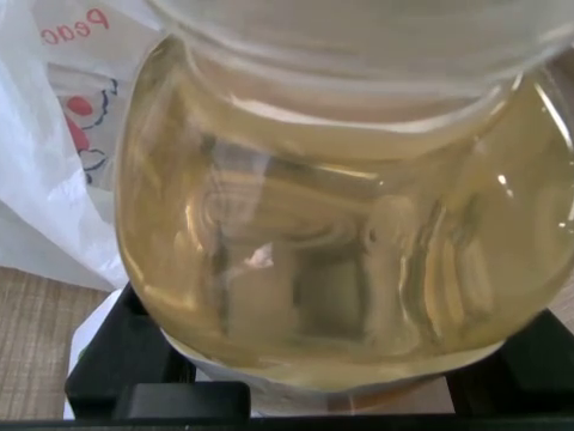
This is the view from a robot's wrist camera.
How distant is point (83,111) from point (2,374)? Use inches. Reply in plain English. They're about 7.6 inches apart.
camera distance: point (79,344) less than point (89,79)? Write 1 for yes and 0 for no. 1
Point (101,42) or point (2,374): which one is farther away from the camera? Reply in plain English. Point (101,42), I'd say.
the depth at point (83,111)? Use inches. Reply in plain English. 11.3 inches or so.
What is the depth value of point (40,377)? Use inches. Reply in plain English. I'd estimate 6.8 inches.
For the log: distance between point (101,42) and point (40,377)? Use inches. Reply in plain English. It's about 9.5 inches.
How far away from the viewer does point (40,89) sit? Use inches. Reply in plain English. Estimated at 7.2 inches.
